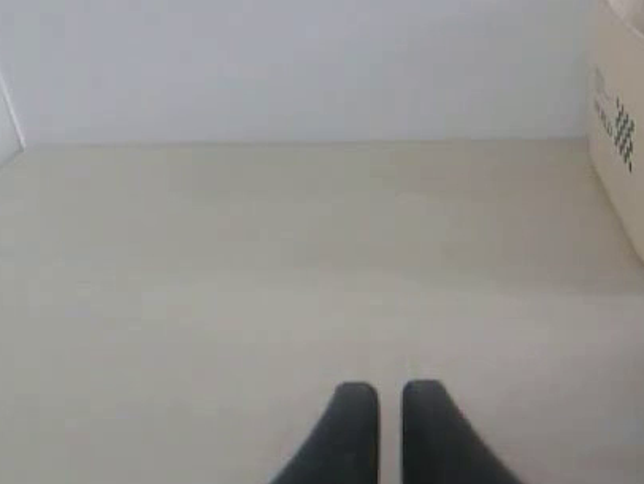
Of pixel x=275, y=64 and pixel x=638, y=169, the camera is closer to pixel x=638, y=169.
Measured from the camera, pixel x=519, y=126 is 65 cm away.
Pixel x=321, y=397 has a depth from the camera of 40 cm.
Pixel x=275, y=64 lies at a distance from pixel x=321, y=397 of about 35 cm.
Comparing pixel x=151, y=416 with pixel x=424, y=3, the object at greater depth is pixel x=424, y=3.
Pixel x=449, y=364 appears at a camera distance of 41 cm.
